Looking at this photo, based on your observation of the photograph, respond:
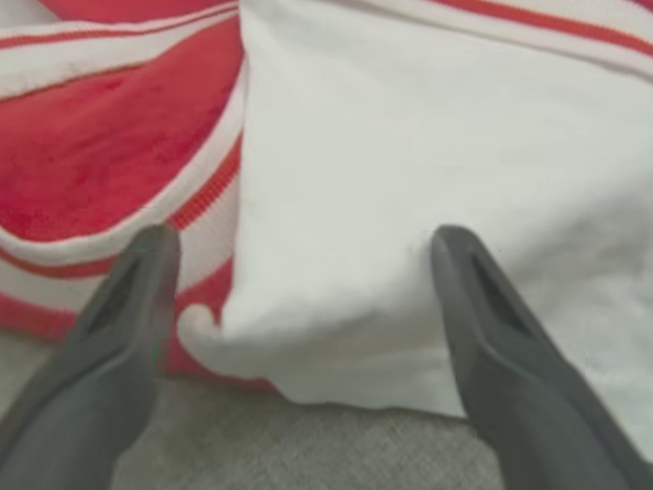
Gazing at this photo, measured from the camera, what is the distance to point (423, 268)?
0.11 m

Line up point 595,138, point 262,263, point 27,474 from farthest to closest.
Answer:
point 595,138, point 262,263, point 27,474

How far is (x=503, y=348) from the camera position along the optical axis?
0.08 meters

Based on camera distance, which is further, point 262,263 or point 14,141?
point 14,141

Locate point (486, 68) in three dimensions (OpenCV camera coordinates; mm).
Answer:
(33, -36, 132)

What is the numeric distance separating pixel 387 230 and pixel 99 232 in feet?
0.17

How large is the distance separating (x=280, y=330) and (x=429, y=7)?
0.254 ft

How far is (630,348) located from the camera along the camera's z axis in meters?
0.14

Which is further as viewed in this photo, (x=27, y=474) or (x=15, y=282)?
(x=15, y=282)

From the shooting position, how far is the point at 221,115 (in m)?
0.13

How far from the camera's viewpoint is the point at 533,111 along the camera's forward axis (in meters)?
0.13

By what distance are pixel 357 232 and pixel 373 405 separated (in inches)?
1.72

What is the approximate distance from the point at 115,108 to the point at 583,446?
0.331 feet

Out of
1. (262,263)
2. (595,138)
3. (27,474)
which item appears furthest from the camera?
(595,138)

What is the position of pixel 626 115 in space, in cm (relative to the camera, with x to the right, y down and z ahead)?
(5.9, -2.5, 12.8)

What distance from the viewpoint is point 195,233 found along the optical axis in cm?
11.8

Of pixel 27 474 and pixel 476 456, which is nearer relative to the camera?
pixel 27 474

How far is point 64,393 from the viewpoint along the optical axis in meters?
0.07

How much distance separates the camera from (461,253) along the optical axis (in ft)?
0.32

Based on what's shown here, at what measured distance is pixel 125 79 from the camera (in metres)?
0.13

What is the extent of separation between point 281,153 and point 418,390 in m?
0.06

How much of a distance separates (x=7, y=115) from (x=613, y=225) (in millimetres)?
121

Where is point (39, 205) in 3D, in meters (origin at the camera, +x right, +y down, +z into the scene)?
(-0.056, -0.008, 0.129)
